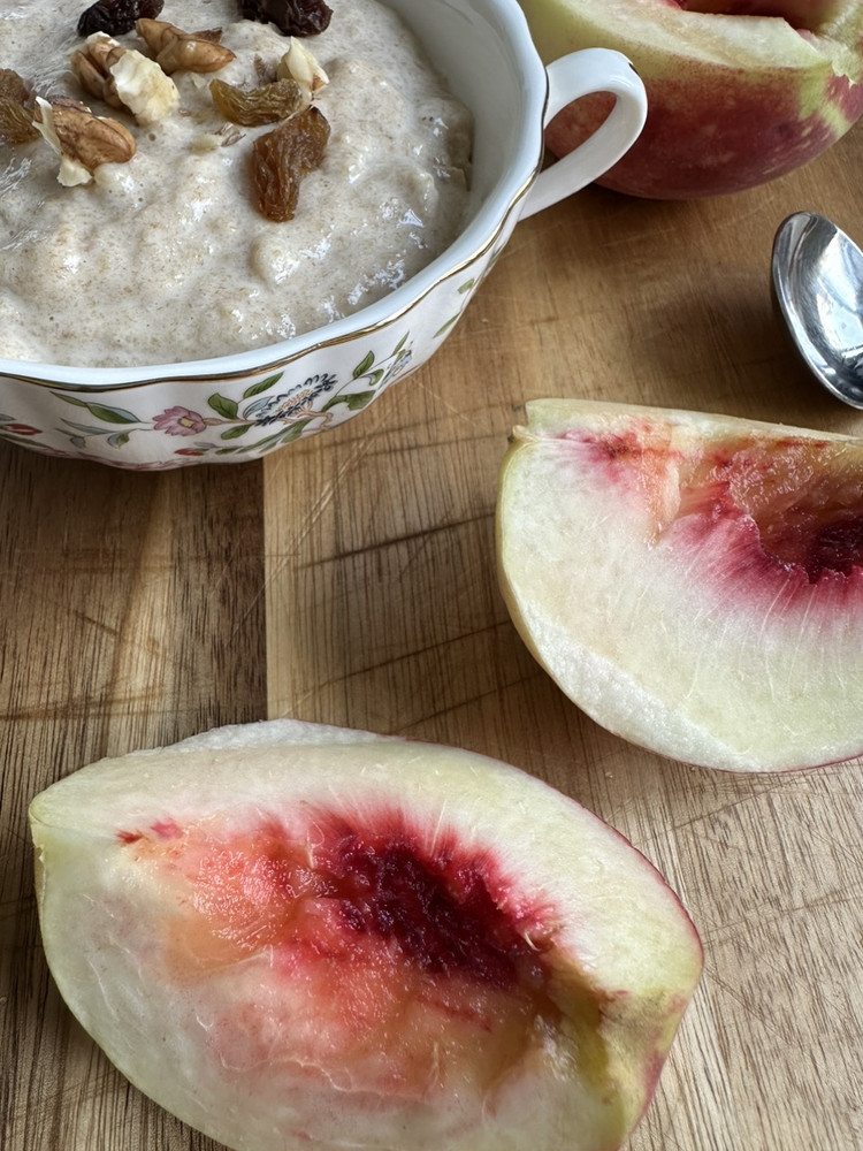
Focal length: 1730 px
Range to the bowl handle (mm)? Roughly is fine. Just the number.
256

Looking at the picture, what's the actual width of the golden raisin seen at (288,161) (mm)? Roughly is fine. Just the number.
9

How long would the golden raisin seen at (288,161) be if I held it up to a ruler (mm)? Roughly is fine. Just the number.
17

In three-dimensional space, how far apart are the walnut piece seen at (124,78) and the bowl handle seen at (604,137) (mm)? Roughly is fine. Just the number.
70

